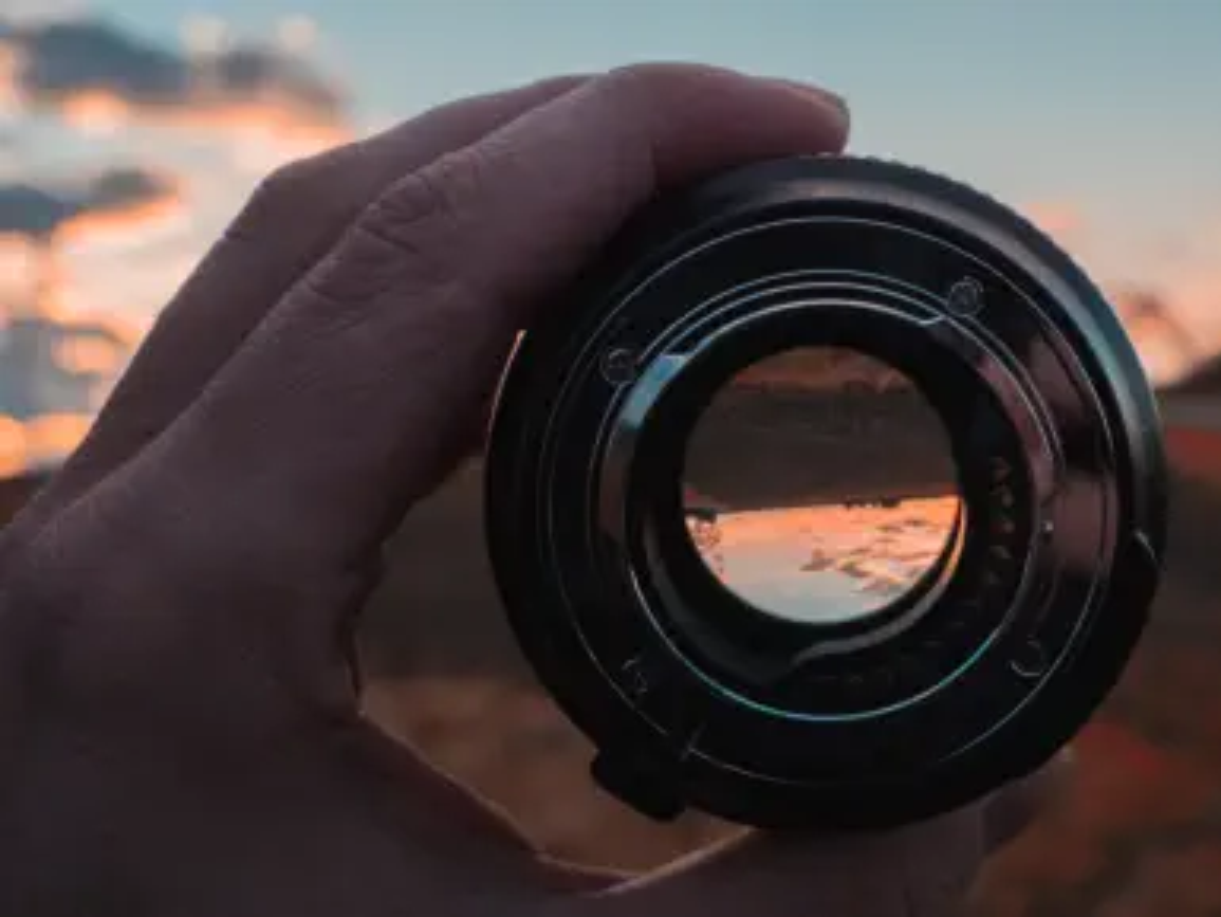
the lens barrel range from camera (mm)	255
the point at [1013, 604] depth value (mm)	254
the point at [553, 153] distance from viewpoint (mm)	250
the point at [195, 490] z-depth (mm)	243
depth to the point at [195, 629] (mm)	244
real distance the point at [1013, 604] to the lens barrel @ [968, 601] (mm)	4
